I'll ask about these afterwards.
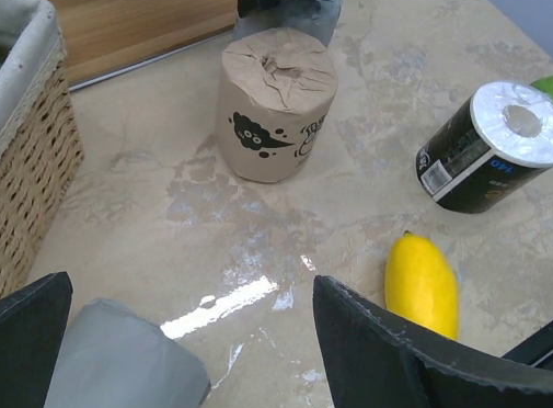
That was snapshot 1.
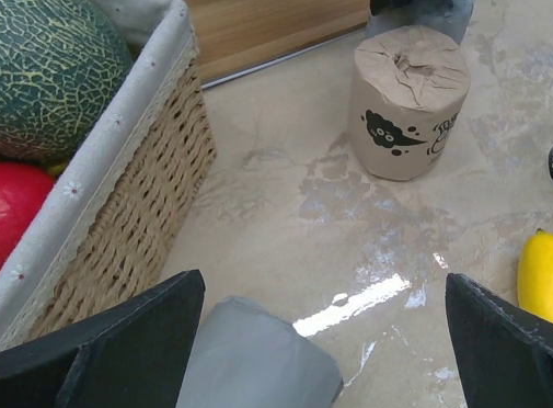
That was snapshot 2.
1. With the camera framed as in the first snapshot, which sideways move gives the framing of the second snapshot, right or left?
Left.
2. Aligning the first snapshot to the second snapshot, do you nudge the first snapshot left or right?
Right.
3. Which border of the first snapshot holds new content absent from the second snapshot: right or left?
Right.
